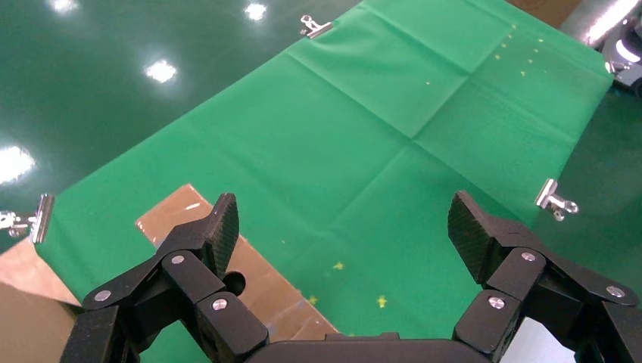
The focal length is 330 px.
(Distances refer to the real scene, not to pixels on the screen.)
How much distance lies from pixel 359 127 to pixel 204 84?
315 millimetres

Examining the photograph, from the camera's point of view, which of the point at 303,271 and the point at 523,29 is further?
the point at 523,29

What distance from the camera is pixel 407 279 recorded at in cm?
51.3

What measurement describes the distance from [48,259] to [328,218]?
1.345 feet

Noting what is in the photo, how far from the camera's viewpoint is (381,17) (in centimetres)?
82.2

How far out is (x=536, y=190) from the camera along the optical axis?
624 mm

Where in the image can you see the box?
[272,295]

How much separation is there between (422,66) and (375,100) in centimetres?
17.0

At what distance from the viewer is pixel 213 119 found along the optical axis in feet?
1.989

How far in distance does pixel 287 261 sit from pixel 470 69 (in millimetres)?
622

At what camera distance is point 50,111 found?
22.08 inches

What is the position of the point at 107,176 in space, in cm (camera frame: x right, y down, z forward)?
(-34.5, -1.4, 52.5)

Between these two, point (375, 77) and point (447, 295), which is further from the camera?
point (375, 77)

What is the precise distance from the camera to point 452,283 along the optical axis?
1.694 feet

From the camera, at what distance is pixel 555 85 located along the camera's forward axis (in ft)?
2.585

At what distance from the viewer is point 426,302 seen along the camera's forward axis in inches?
19.61

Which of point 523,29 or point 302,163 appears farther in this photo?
point 523,29

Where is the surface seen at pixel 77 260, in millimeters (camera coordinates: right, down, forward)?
(-349, 107, 466)
